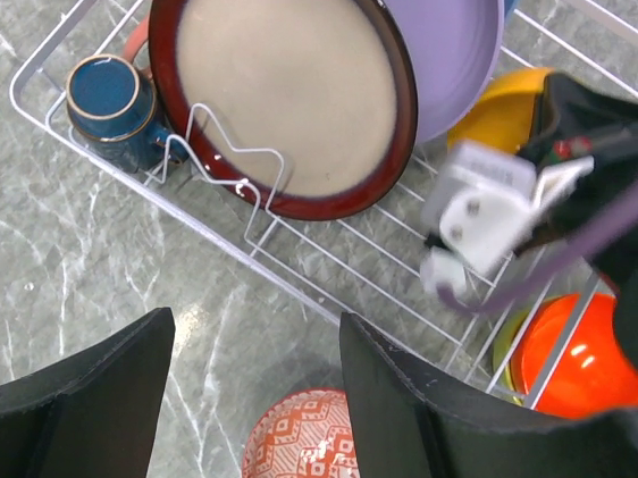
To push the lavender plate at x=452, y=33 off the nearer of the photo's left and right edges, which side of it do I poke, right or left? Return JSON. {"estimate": "left"}
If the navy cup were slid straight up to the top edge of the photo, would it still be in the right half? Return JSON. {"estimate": "no"}
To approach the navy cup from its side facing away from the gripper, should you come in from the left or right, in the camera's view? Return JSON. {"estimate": "left"}
